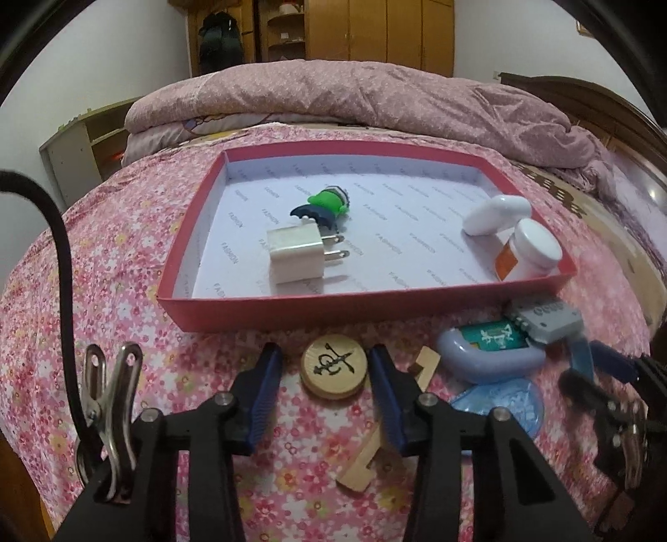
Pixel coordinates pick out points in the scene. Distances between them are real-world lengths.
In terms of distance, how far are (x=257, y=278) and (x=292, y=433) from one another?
0.292 feet

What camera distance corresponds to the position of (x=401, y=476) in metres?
0.087

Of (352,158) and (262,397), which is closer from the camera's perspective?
(262,397)

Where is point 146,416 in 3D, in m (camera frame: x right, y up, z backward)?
(-0.058, -0.043, -0.061)

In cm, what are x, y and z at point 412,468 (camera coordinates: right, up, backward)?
(4.1, -8.3, -8.9)

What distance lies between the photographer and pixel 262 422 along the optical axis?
79 millimetres

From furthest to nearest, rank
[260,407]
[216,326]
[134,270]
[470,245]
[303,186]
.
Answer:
[303,186] > [470,245] > [134,270] > [216,326] > [260,407]

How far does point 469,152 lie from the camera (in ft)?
1.286

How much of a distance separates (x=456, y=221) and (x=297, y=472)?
0.686 feet

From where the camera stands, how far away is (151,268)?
0.151m

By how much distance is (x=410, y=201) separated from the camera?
0.663 feet

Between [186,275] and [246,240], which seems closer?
[186,275]

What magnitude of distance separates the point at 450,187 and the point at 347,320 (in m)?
0.193

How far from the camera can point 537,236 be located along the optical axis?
120 mm

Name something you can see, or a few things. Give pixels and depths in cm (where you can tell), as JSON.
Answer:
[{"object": "lavender oval case", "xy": [492, 355], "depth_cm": 10.2}, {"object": "round wooden disc", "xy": [334, 366], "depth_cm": 11.0}, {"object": "white-capped jar", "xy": [527, 249], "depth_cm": 12.1}, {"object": "white plug adapter", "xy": [297, 257], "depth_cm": 13.0}, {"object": "grey studded brick", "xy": [546, 321]}, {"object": "white oval case", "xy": [495, 214], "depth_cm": 13.9}]

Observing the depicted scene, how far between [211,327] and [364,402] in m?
0.086

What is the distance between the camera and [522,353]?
0.102m

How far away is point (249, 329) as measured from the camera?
0.425ft
